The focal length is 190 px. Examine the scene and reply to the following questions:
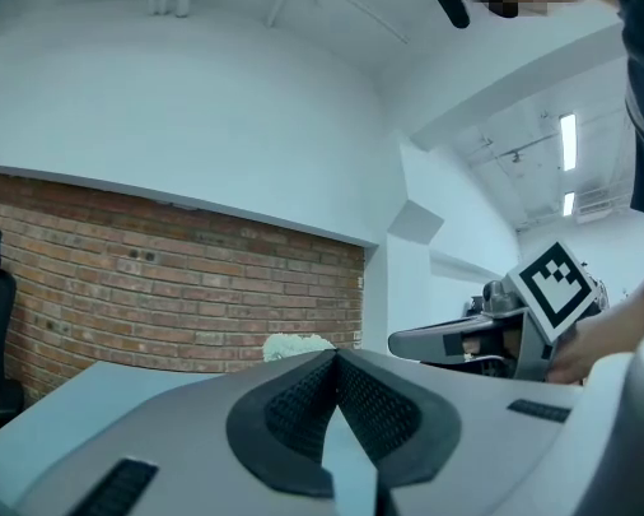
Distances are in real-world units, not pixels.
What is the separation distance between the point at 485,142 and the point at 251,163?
9.461 ft

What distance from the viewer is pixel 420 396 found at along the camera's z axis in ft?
0.182

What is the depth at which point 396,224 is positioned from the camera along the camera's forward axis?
3.306 ft

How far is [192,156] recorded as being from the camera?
64.4cm

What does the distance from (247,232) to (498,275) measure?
10.504ft

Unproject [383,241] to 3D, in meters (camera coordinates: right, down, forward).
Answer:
(0.341, -0.092, 1.027)

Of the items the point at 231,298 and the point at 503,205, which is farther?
the point at 503,205

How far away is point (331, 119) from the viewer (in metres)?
1.047

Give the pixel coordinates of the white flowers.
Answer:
(298, 345)

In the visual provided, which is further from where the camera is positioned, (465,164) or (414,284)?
(465,164)

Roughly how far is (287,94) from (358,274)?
1.148 m

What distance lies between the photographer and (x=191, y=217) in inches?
29.02

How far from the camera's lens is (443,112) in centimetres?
86.1

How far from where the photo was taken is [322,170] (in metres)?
0.944

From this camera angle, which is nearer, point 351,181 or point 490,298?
point 490,298

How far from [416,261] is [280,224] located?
82.7 cm

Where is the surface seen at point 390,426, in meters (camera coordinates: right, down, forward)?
(0.027, 0.069, 0.061)

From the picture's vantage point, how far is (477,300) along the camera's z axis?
5.642 ft
